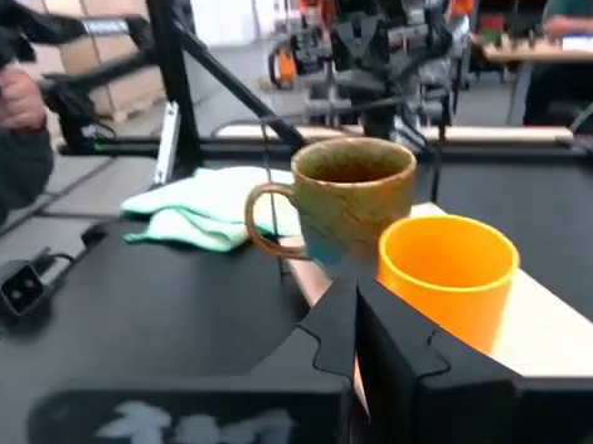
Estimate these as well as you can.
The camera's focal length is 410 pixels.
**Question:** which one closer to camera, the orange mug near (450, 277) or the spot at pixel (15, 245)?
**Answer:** the orange mug near (450, 277)

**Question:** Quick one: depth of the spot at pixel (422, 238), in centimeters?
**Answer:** 29.6 centimeters

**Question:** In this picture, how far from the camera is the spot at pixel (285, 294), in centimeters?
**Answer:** 44.0 centimeters

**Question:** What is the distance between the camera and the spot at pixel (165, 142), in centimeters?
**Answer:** 74.0 centimeters

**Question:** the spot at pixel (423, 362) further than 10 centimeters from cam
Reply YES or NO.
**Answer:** NO

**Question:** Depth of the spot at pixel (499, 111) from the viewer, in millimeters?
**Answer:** 3025 millimeters

